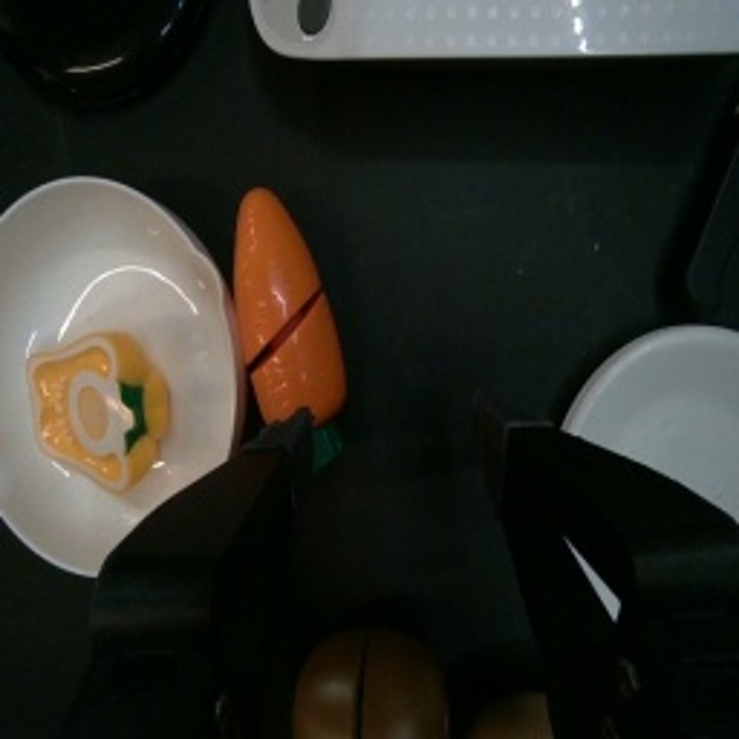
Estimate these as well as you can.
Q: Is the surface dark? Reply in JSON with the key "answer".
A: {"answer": "yes"}
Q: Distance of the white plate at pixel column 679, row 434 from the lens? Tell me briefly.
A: 183 mm from the camera.
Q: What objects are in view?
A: A toy carrot, a white bowl holding a yellow toy piece, another round white dish, a white tray-like item, a round brownish toy with a slit, and some dark objects, along with the black gripper.
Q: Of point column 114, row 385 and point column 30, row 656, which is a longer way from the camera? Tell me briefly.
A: The farther one is point column 30, row 656.
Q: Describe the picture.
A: A black gripper reaches over a dark surface with toy food and white dishware on it.
